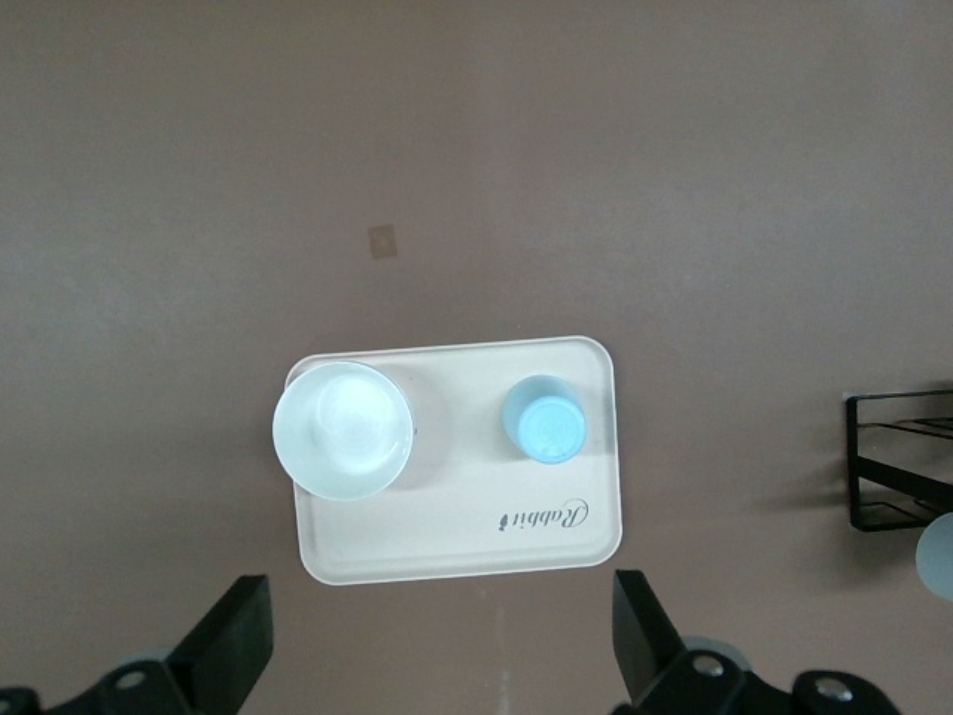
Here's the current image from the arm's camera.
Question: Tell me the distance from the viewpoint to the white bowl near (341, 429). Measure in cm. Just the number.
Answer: 53.2

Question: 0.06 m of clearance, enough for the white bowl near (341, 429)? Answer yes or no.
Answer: No.

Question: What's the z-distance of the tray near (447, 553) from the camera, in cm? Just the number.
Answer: 55.7

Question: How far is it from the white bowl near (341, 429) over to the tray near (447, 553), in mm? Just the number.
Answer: 158

